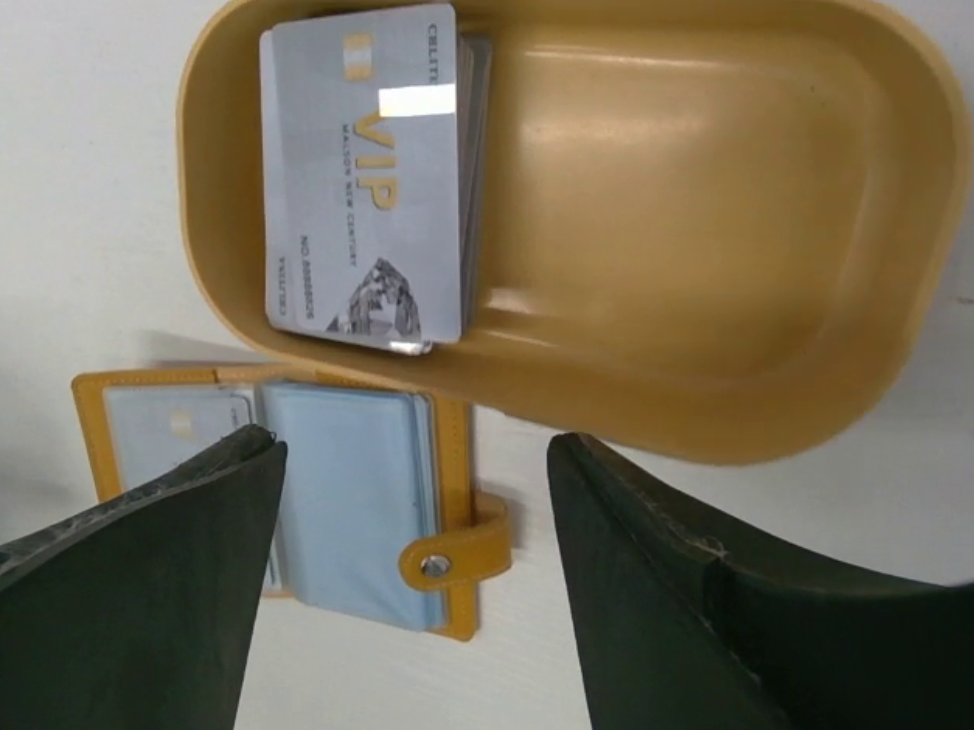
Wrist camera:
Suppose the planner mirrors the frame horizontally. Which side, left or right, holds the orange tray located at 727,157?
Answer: Left.
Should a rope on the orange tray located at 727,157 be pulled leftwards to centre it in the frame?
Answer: Yes.
